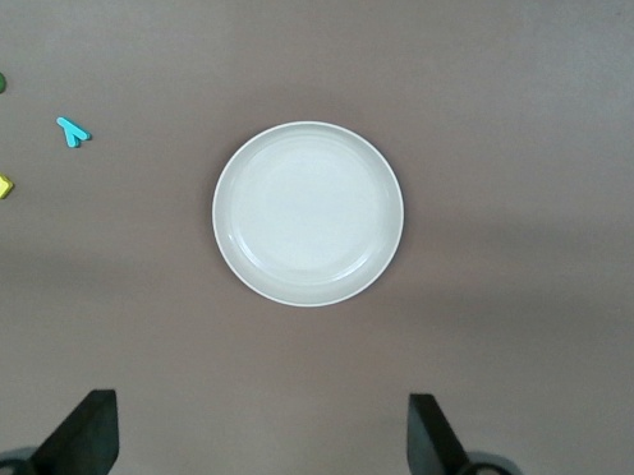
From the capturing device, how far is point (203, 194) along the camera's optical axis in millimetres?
531

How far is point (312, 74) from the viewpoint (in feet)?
1.63

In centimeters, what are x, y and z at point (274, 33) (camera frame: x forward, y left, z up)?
(48.7, 4.3, 20.4)

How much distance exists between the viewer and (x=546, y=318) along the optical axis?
0.57 metres

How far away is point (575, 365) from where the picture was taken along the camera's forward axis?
0.58 m

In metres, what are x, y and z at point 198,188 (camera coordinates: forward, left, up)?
(0.529, 0.128, 0.053)

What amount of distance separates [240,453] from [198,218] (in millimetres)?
305

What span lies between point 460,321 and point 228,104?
0.35 meters

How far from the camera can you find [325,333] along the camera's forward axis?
1.887 feet

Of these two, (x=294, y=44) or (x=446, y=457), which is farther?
(x=294, y=44)

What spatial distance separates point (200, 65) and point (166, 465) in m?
0.49

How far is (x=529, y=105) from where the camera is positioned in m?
0.51

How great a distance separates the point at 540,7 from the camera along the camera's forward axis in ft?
1.58

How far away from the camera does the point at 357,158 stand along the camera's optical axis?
0.51 m

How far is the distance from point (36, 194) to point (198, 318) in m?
0.23

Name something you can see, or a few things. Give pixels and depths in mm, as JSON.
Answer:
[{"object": "beige plate", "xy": [307, 213], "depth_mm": 534}]

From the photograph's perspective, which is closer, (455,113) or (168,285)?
(455,113)
